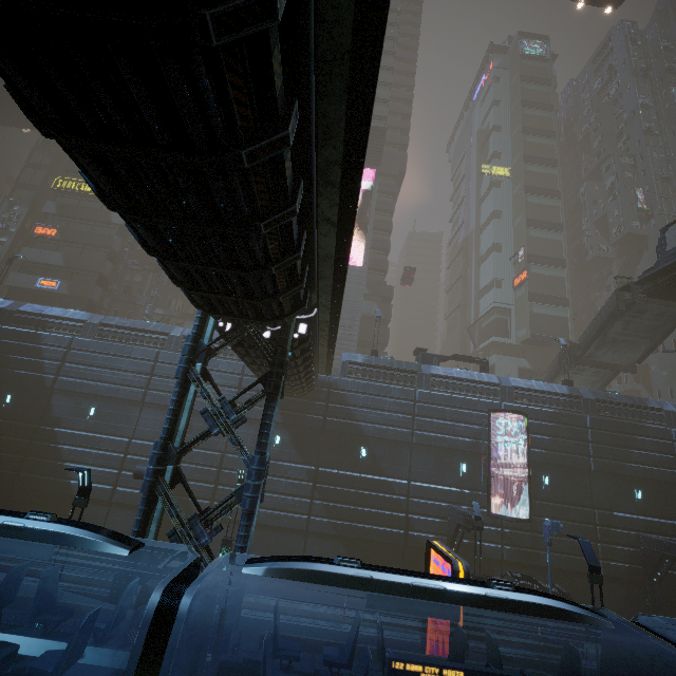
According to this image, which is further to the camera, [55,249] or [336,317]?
[55,249]

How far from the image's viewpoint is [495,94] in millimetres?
60781

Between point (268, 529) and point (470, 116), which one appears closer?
point (268, 529)

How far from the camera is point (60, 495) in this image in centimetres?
2050

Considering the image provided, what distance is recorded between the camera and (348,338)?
1420 inches

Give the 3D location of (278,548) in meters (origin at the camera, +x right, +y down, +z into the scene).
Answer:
(-3.57, 12.61, 20.23)

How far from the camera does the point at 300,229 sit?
22.2 feet

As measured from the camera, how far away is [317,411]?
22641 mm

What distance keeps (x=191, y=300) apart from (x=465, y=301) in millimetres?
56513

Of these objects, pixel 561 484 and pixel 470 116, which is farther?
pixel 470 116

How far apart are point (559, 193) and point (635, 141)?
1632cm

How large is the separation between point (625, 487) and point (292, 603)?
2231cm

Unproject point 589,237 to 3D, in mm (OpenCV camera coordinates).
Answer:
(41528, -16629, 55719)

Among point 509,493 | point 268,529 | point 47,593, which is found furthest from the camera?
point 509,493

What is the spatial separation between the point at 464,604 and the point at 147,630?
4.92 m

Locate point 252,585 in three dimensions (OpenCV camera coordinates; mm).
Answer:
(-4371, 12733, 17375)

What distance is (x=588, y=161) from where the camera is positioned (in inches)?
2399

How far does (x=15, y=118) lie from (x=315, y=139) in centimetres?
5493

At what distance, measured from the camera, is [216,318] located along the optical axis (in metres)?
9.59

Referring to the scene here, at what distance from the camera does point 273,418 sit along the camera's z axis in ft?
31.5

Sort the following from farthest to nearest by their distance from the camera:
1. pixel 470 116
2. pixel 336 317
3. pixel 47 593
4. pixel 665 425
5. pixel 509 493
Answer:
1. pixel 470 116
2. pixel 665 425
3. pixel 509 493
4. pixel 336 317
5. pixel 47 593

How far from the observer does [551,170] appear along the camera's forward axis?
52.5m

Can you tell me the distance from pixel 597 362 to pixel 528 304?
17.7m
